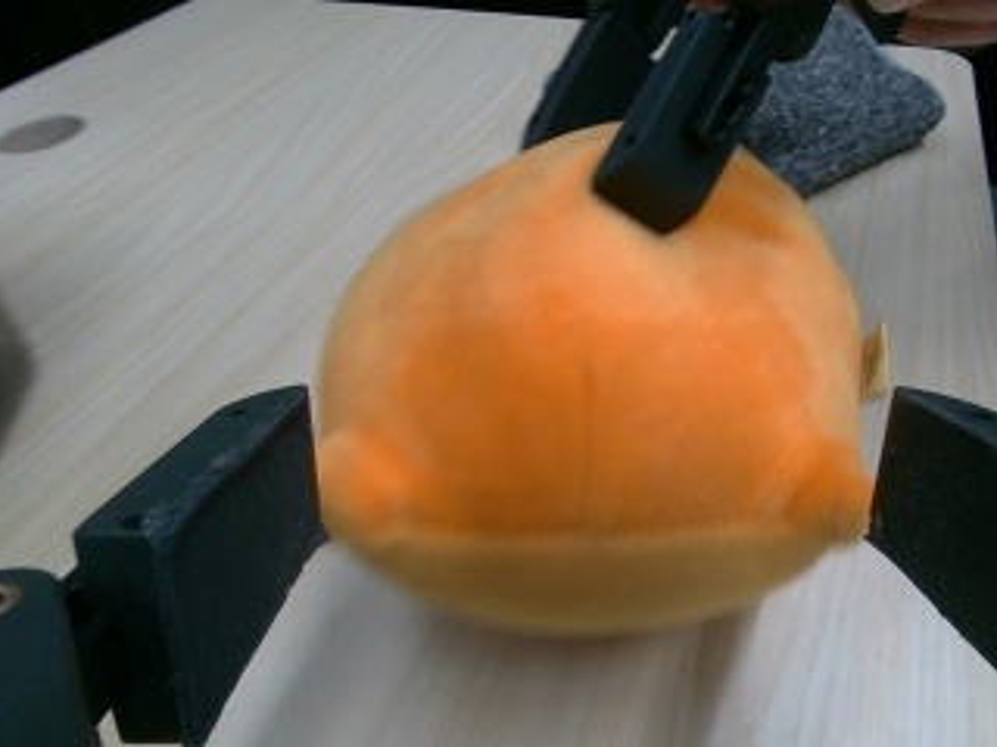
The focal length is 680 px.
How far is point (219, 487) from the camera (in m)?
0.069
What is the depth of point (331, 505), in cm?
10.6
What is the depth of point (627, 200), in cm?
13.3
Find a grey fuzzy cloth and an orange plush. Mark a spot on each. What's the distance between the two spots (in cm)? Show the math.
Grey fuzzy cloth: at (849, 110), depth ≈ 30.9 cm
Orange plush: at (587, 459), depth ≈ 11.9 cm
Difference across the image ≈ 19.2 cm
Depth difference = 30.9 - 11.9 = 19.0 cm
Distance = √(difference across the image² + depth difference²) = √(19.2² + 19.0²) = 27.0 cm
